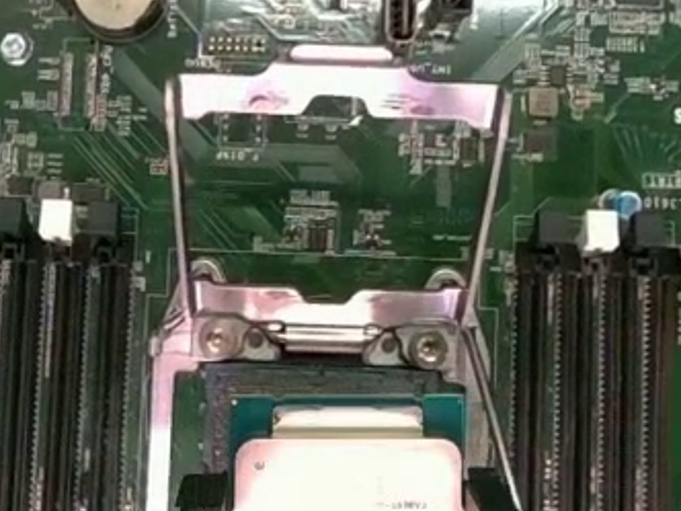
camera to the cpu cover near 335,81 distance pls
140mm
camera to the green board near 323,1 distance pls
187mm
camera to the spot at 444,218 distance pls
189mm
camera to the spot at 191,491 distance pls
142mm
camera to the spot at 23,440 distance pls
182mm
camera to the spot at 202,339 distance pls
176mm
